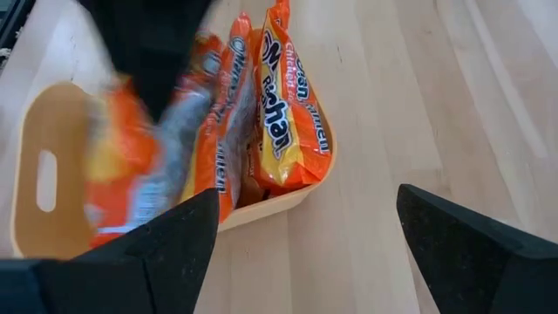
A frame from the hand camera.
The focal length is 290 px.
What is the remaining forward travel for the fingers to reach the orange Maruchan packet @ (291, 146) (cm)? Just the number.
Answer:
5.9
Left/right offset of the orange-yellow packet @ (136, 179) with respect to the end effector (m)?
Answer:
0.080 left
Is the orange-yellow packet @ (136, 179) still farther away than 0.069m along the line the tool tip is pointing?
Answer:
no
